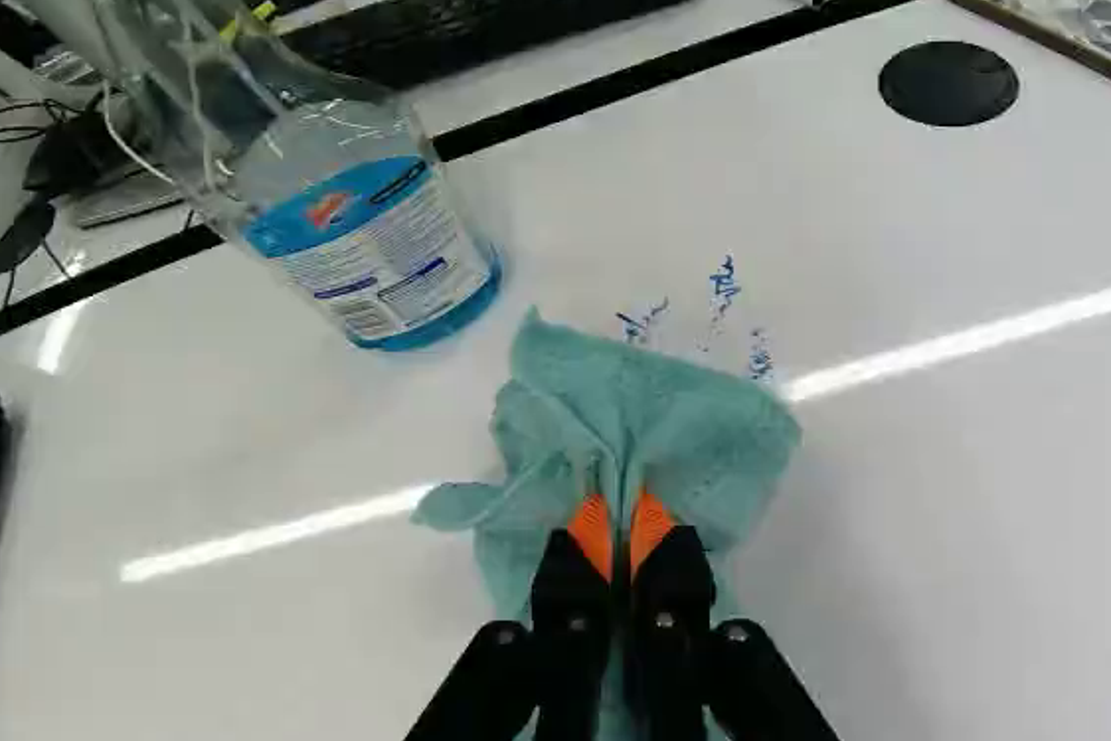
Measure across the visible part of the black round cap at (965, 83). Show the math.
Real size ≈ 9.1 cm
Edges: (878, 83), (1019, 83)
Apparent size = 1019 − 878 = 141 px
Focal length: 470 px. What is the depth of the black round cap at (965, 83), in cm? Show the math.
Distance from the camera = focal length × real size ÷ apparent size = 470 × 9.1 ÷ 141 = 30.3 cm
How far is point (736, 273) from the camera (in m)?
0.30
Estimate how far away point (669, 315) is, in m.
0.30
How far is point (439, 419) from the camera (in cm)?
29.4
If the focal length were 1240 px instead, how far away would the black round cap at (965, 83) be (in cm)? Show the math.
Distance from the camera = focal length × real size ÷ apparent size = 1240 × 9.1 ÷ 141 = 80.0 cm
